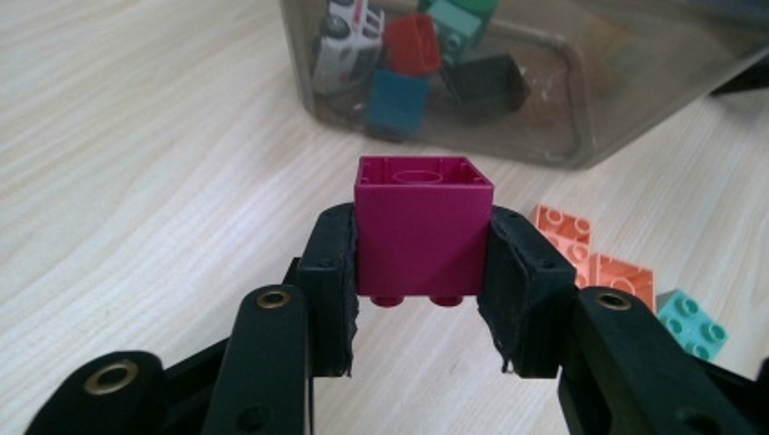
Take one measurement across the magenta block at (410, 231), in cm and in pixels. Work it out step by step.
Real span: about 3.1 cm
Endpoints: (356, 231), (486, 231)
Span in the image = 486 - 356 = 130 px
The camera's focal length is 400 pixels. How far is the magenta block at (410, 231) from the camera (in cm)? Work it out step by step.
Depth = focal length * real span / span in the image = 400 * 3.1 / 130 = 9.5 cm
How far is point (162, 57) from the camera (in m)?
0.248
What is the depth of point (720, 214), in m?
0.256
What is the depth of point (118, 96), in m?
0.231
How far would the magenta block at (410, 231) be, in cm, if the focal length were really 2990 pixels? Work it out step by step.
Depth = focal length * real span / span in the image = 2990 * 3.1 / 130 = 71.3 cm
